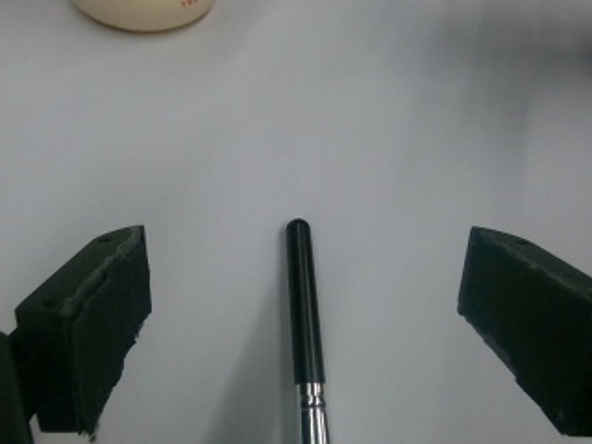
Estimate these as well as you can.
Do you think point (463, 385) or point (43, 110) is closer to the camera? point (463, 385)
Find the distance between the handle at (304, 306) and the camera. 0.169 m
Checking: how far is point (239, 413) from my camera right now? 0.154 m
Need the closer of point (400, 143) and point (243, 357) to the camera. point (243, 357)
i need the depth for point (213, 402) 0.154 m
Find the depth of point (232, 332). 0.169 m
